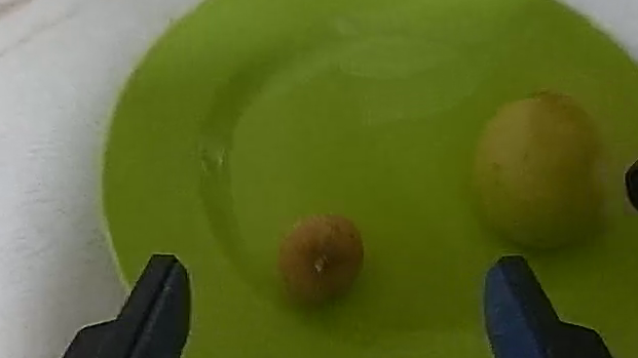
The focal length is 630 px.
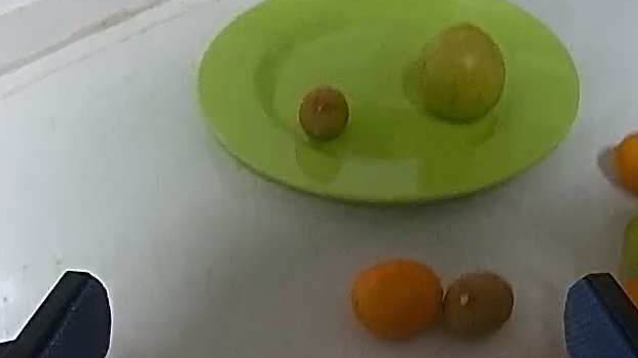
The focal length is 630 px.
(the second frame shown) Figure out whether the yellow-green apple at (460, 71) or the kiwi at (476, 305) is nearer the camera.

kiwi

